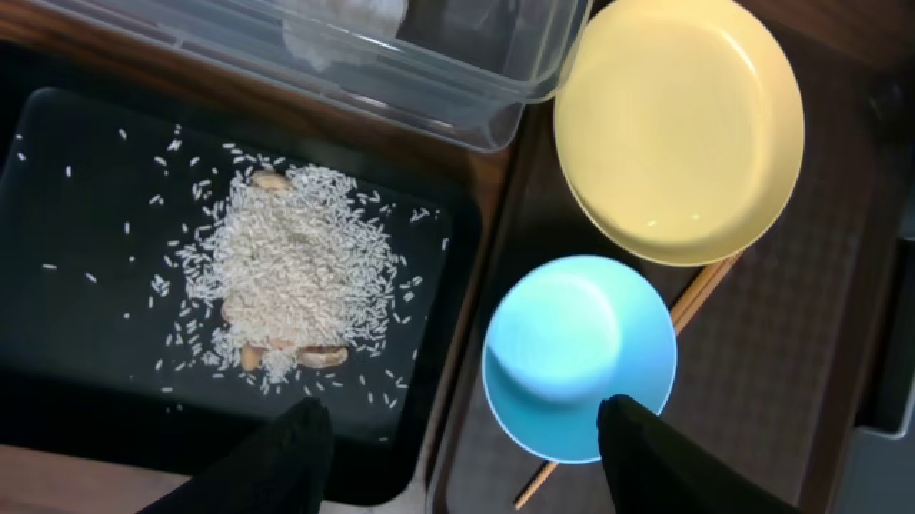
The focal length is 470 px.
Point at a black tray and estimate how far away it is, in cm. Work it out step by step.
Position in the image: (87, 409)
Edge pixels: (146, 466), (246, 120)
Span in pixels = √((246 - 146)² + (466 - 120)²) = 360 px
Real span ≈ 19.7 cm
Depth = focal length × real span / span in pixels = 470 × 19.7 / 360 = 25.7 cm
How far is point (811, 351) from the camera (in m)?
0.35
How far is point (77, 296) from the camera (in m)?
0.26
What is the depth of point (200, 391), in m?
0.27
